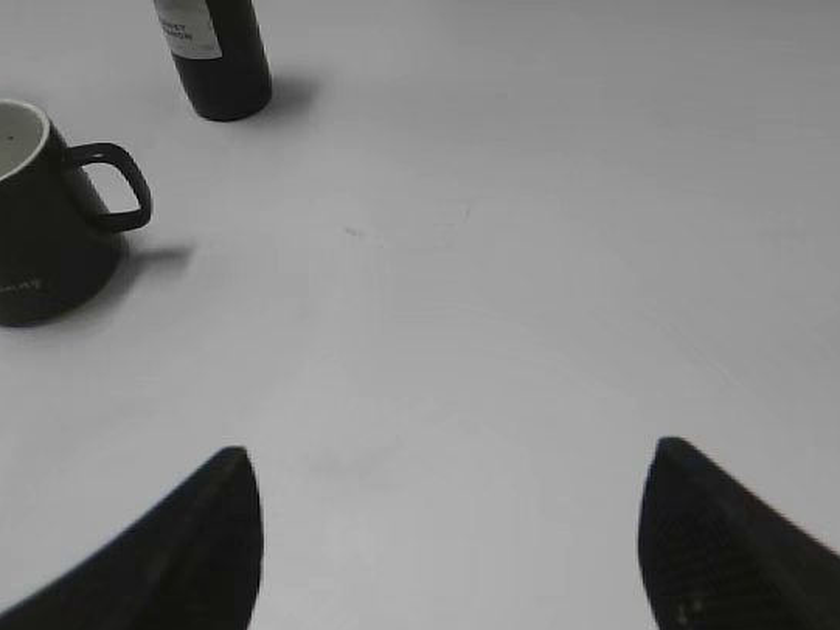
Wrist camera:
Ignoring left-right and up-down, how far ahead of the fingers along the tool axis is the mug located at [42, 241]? 28.1 centimetres
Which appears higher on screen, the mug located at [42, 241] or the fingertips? The mug located at [42, 241]
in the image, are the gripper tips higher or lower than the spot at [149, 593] Higher
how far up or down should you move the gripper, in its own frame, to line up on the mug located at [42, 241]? Down by 4.0 centimetres
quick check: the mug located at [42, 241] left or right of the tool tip Left
